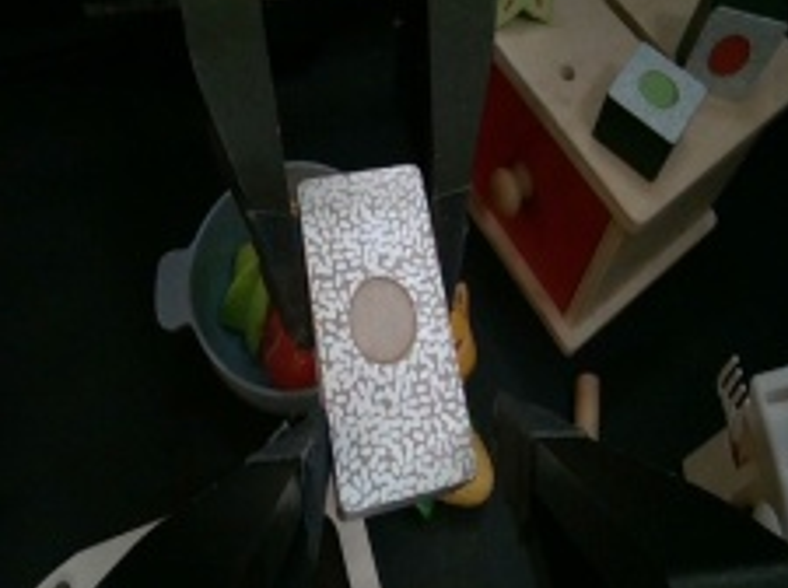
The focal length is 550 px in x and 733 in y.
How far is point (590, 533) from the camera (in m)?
0.094
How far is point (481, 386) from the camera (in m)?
0.358
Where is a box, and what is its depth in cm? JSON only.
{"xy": [386, 323], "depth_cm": 15.5}
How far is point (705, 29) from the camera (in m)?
0.278
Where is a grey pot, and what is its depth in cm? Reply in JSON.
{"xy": [239, 285], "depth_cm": 32.6}
